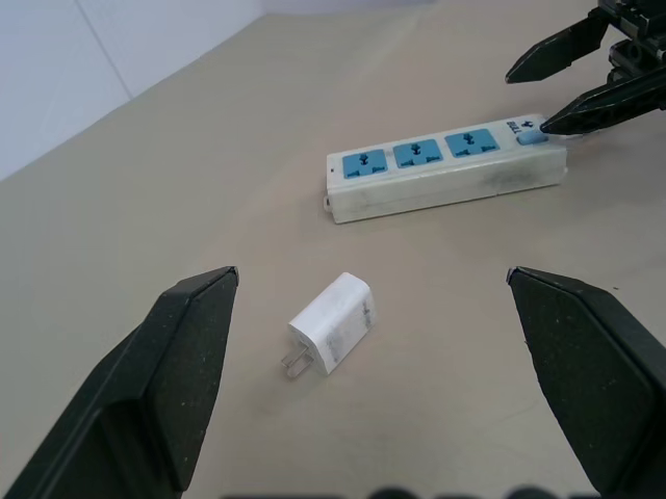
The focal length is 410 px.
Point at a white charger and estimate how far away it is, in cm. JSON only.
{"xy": [340, 316], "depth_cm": 22.4}
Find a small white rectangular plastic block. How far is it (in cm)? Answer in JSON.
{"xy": [495, 158], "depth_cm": 29.1}
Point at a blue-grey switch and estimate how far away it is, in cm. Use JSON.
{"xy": [531, 137], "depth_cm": 29.6}
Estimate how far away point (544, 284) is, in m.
0.084
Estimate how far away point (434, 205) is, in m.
0.308
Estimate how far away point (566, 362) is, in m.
0.077
